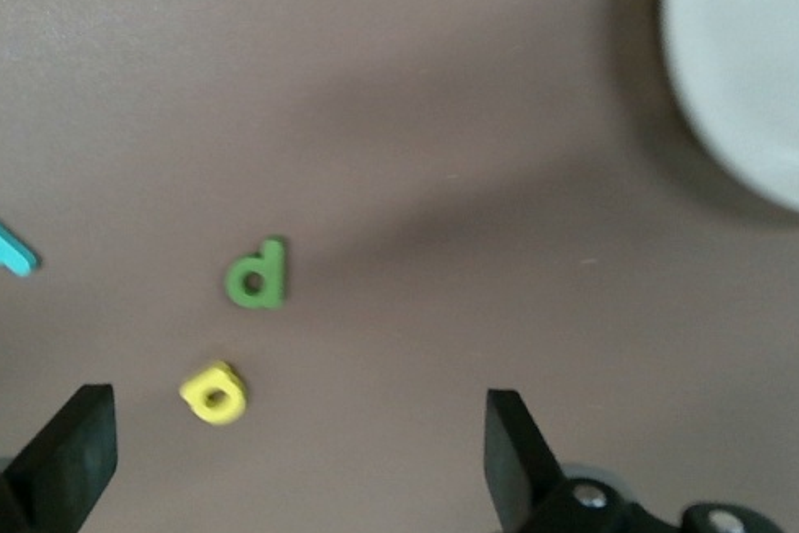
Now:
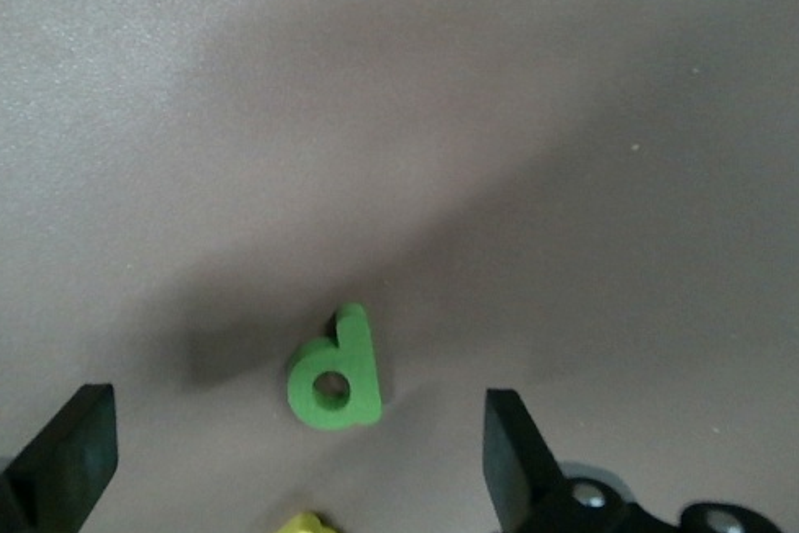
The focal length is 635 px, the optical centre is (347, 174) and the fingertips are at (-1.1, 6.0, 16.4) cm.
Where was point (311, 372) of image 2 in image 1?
[241, 269]
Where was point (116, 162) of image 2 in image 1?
[154, 125]
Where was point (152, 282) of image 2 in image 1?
[159, 200]
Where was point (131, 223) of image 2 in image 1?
[154, 162]
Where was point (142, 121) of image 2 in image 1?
[176, 104]
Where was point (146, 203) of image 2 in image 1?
[166, 152]
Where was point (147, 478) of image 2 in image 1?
[127, 321]
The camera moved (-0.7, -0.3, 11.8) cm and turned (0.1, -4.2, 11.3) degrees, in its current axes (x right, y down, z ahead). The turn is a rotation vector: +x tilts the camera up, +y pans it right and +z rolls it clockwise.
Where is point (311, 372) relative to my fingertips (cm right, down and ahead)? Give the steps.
In image 1: (241, 269)
Lens distortion: small
With the camera's turn undone = (241, 269) rotated by (-0.1, 4.2, -11.3) degrees = (309, 284)
Parallax in y = 284 - 372 = -88 px
Pixels from centre = 284 - 174 = 110 px
Depth = (focal length * move down - pixels from centre * move ahead) / parallax = (635 * (-0.3) - 110 * 11.8) / (-88) = (-190.5 - 1298) / (-88) = -1488.5 / (-88) = 16.9 cm
Right of the camera = (x - centre x) * depth / focal length = (311 - 347) * 16.9 / 635 = -1.0 cm
Down from the camera = (y - centre y) * depth / focal length = (372 - 174) * 16.9 / 635 = 5.3 cm
Offset = (right, down, depth) - fingertips = (-1.0, 5.3, 16.9) - (-1.1, 6.0, 16.4) = (0.1, -0.7, 0.5) cm
Would closing now pinch that exact spot? maybe
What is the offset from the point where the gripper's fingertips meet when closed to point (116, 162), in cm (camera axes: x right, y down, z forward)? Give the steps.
In image 1: (154, 125)
Lens distortion: small
With the camera's turn undone = (154, 125) rotated by (-0.1, 4.2, -11.3) degrees = (198, 161)
Parallax in x = 198 - 116 = 82 px
Pixels from centre = 198 - 347 = -149 px
Depth = (focal length * move right - pixels from centre * move ahead) / parallax = (635 * (-0.7) - (-149) * 11.8) / 82 = (-444.5 - (-1758.2)) / 82 = 1313.7 / 82 = 16.0 cm
Right of the camera = (x - centre x) * depth / focal length = (116 - 347) * 16.0 / 635 = -5.8 cm
Down from the camera = (y - centre y) * depth / focal length = (162 - 174) * 16.0 / 635 = -0.3 cm
Offset = (right, down, depth) - fingertips = (-5.8, -0.3, 16.0) - (-1.1, 6.0, 16.4) = (-4.7, -6.3, -0.4) cm
Would closing now pinch that exact spot? no
